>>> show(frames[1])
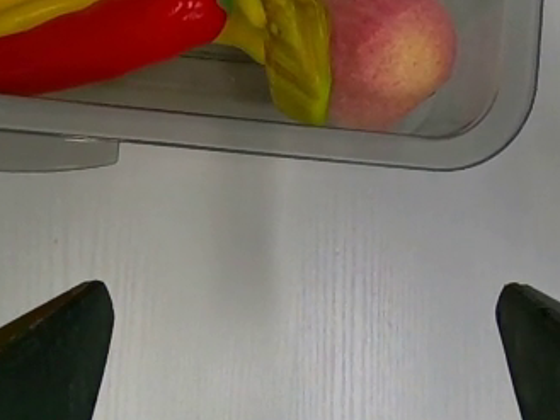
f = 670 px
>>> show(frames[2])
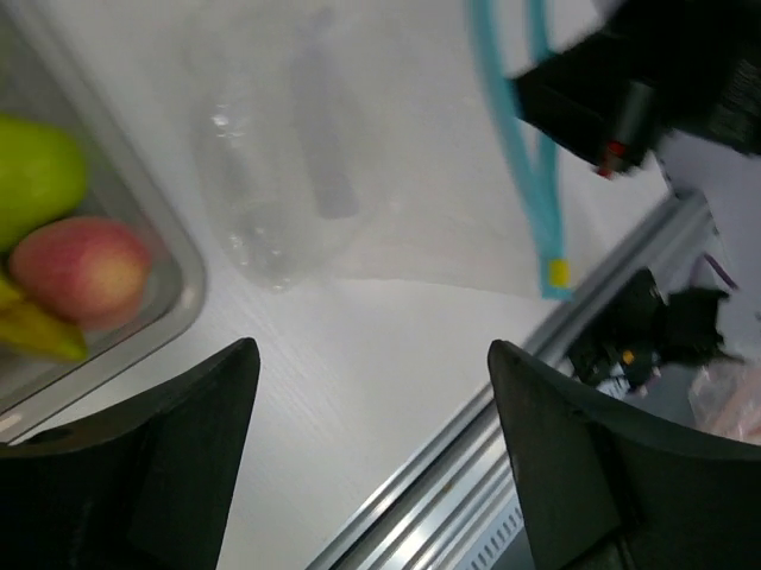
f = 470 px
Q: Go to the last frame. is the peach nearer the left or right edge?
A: Left.
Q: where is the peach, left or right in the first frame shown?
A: Right.
